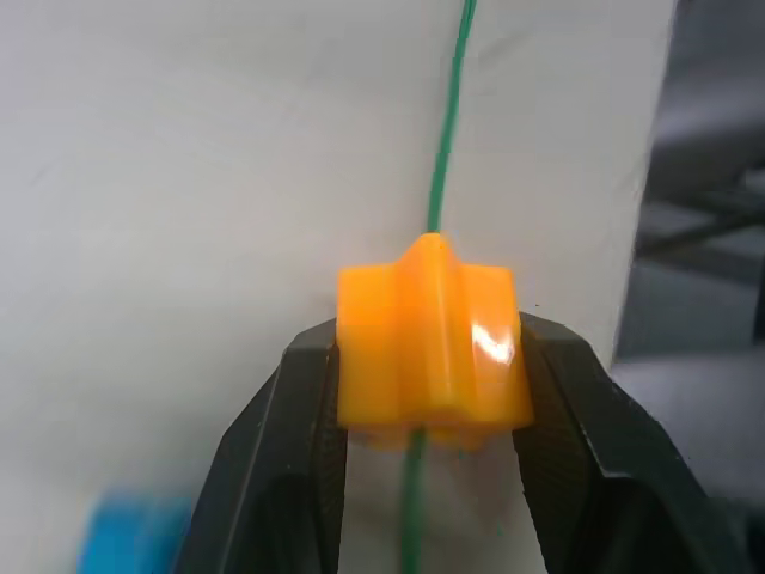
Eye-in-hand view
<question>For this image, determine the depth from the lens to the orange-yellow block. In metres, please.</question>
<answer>roughly 0.077 metres</answer>
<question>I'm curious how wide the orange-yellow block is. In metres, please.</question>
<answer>roughly 0.032 metres</answer>
